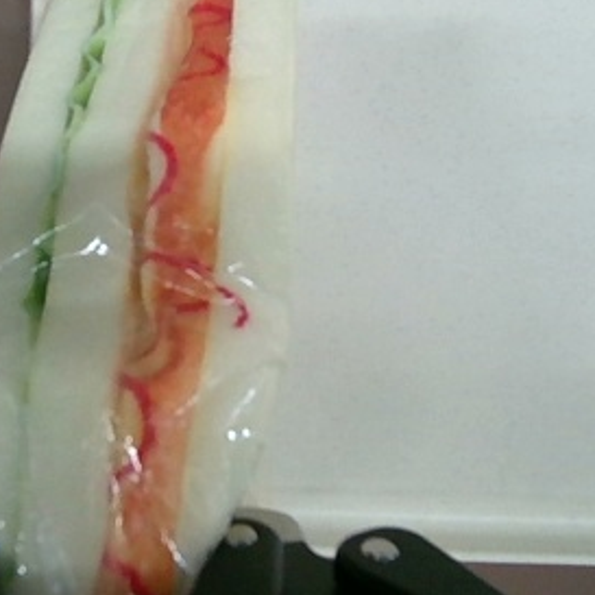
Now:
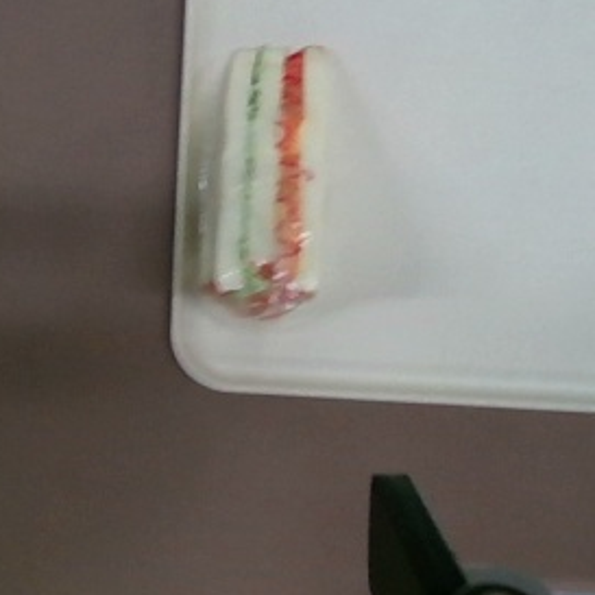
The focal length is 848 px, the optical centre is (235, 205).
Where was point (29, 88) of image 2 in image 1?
out of view
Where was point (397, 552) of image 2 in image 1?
on the gripper
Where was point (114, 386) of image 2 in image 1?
out of view
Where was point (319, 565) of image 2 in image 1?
out of view
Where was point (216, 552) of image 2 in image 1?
out of view
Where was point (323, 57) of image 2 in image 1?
out of view
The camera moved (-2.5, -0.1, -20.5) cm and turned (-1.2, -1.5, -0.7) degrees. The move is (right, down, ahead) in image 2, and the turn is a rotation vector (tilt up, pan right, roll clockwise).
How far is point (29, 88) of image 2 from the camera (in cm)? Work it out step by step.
Same point in image 1: out of view, so can't triangulate
Estimated depth ~ 46.7 cm
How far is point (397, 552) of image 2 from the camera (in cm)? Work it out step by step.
Same point in image 1: it moves with the camera, so can't triangulate
Estimated depth ~ 12.7 cm
